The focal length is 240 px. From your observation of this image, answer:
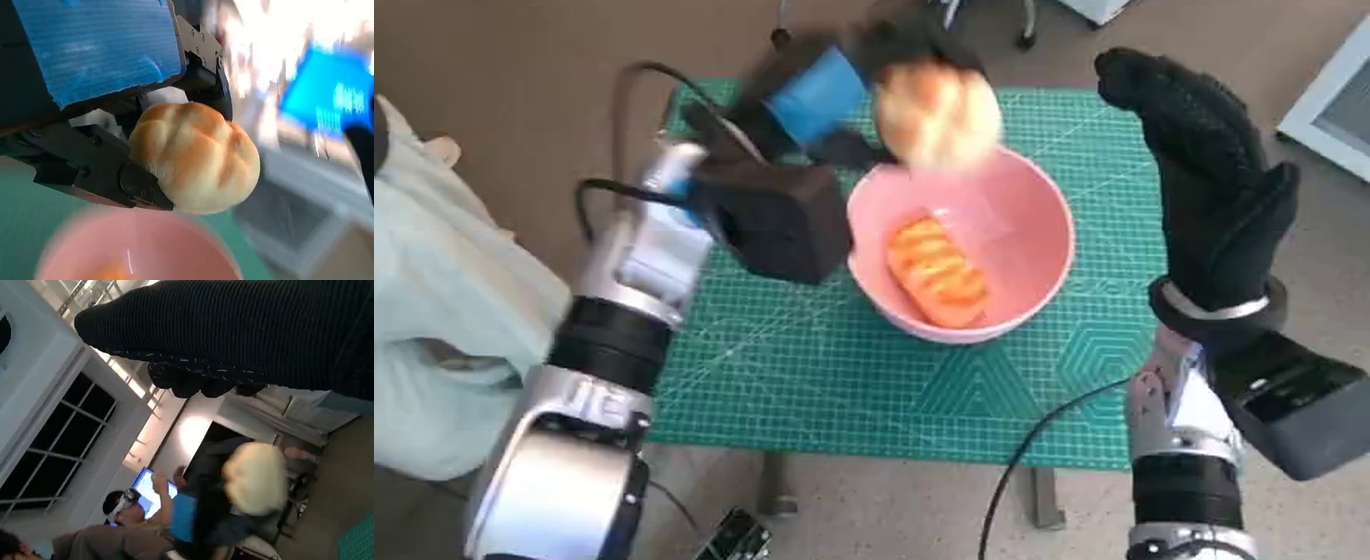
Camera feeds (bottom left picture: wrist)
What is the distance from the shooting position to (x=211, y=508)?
0.655 ft
